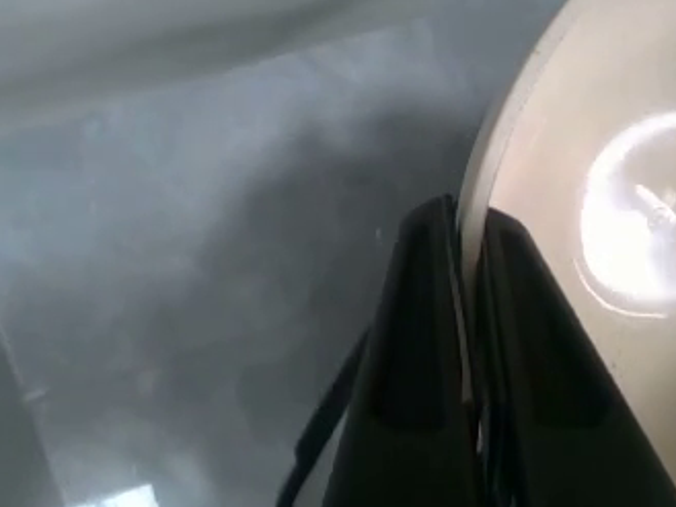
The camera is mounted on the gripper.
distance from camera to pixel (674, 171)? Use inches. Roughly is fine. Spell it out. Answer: Six inches
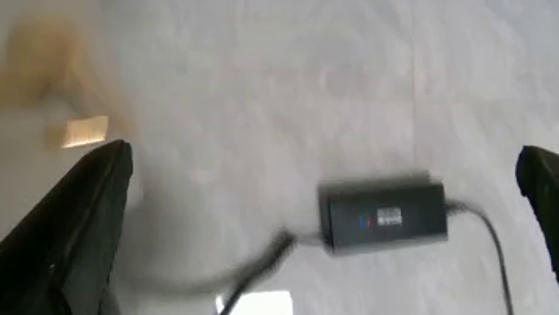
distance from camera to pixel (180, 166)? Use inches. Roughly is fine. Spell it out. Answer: Thirty-two inches
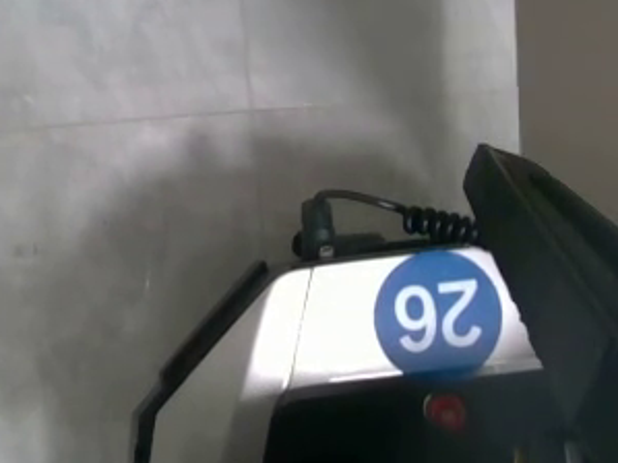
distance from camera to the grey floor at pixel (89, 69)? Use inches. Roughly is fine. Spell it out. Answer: Twenty-seven inches
